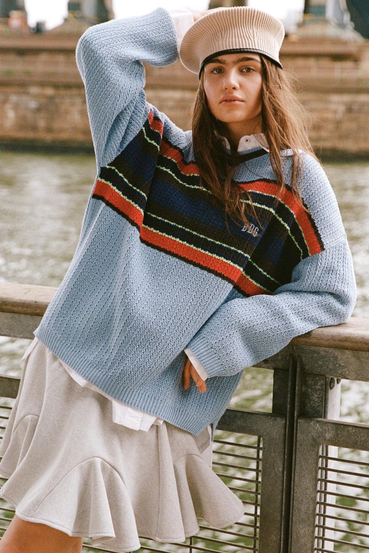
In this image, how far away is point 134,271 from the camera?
4.67 feet

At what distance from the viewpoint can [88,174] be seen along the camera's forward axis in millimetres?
16109

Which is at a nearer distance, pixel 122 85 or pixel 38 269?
pixel 122 85

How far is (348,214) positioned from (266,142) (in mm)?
10338

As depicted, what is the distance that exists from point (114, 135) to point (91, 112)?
0.07 m

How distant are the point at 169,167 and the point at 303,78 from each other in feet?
68.4

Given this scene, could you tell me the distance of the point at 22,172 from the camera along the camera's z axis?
1698cm

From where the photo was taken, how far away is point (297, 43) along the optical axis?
22219mm

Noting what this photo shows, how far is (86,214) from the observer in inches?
60.2

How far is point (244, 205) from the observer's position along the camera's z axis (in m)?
1.46

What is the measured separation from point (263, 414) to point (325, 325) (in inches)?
9.6

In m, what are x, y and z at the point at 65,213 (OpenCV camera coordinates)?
(-1.98, -1.05, 12.04)

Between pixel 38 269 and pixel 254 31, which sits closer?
pixel 254 31

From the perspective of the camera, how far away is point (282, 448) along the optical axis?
155cm

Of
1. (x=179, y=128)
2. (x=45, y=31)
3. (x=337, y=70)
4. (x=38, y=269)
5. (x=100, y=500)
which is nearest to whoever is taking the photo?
(x=100, y=500)

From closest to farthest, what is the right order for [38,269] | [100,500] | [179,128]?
[100,500] → [179,128] → [38,269]

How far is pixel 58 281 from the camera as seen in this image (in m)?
8.02

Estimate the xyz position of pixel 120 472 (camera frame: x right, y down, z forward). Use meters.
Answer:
(-0.12, 0.38, 1.38)

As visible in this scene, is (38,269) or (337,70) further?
(337,70)

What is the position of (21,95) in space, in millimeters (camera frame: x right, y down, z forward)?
(-4930, -5464, 21797)

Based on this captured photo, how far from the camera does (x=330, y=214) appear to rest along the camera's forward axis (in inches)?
57.8

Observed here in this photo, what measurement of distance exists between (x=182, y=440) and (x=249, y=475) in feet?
6.74

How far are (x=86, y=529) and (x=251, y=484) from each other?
8.49ft
